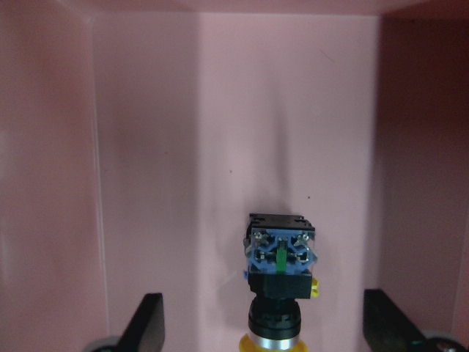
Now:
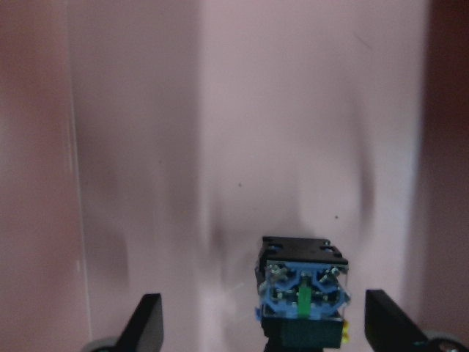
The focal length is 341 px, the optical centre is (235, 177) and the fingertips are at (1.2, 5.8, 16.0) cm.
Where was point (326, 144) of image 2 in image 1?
[300, 139]
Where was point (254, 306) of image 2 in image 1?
[243, 272]
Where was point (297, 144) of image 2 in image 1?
[276, 138]
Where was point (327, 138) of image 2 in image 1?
[300, 133]
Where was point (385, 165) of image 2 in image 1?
[347, 155]
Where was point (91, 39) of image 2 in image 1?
[112, 52]
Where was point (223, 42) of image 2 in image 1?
[217, 57]
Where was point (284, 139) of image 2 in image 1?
[266, 134]
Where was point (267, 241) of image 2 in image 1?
[252, 216]
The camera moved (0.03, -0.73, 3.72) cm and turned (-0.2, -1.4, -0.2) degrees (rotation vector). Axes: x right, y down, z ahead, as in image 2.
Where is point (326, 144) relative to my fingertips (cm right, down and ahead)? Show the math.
Match in image 1: (300, 139)
Lens distortion: small
With the camera's turn undone = (300, 139) rotated by (0.2, 1.4, 0.2) degrees = (309, 138)
Parallax in x = 309 - 326 = -17 px
Pixels from centre = 309 - 235 = 74 px
Depth = (focal length × move right - pixels from centre × move ahead) / parallax = (341 × 0.03 - 74 × 3.72) / (-17) = (10.23 - 275.28) / (-17) = -265.05 / (-17) = 15.6 cm
Right of the camera = (x - centre x) × depth / focal length = (326 - 235) × 15.6 / 341 = 4.2 cm
Down from the camera = (y - centre y) × depth / focal length = (144 - 177) × 15.6 / 341 = -1.5 cm
Offset = (right, down, depth) - fingertips = (4.2, -1.5, 15.6) - (1.2, 5.8, 16.0) = (3.0, -7.3, -0.4) cm
Between the fingers? no
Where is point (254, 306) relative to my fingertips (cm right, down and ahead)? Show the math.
Match in image 1: (243, 272)
Lens distortion: small
With the camera's turn undone = (243, 272) rotated by (0.2, 1.4, 0.2) degrees = (251, 271)
Parallax in y = 271 - 306 = -35 px
Pixels from centre = 271 - 177 = 94 px
Depth = (focal length × move down - pixels from centre × move ahead) / parallax = (341 × (-0.73) - 94 × 3.72) / (-35) = (-248.93 - 349.68) / (-35) = -598.61 / (-35) = 17.1 cm
Right of the camera = (x - centre x) × depth / focal length = (254 - 235) × 17.1 / 341 = 1.0 cm
Down from the camera = (y - centre y) × depth / focal length = (306 - 177) × 17.1 / 341 = 6.5 cm
Offset = (right, down, depth) - fingertips = (1.0, 6.5, 17.1) - (1.2, 5.8, 16.0) = (-0.2, 0.7, 1.1) cm
Between the fingers? maybe
